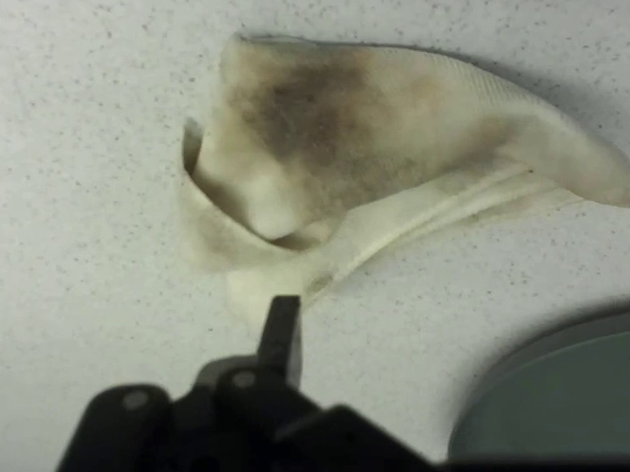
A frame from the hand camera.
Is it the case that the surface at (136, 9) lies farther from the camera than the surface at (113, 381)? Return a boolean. False
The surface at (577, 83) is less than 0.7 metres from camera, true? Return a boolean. True
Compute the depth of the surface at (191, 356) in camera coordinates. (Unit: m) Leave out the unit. 0.437
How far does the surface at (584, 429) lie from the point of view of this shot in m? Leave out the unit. 0.428
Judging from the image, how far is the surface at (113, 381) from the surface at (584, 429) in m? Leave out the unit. 0.341
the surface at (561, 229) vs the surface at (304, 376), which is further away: surface at (304, 376)
